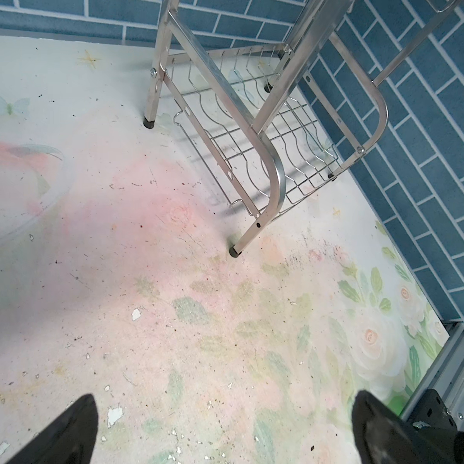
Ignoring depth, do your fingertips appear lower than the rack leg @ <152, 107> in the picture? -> yes
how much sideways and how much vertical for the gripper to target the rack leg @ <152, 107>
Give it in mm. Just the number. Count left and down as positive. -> (+102, -89)
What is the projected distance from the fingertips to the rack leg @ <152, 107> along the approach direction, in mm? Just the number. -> 348
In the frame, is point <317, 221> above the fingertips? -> yes
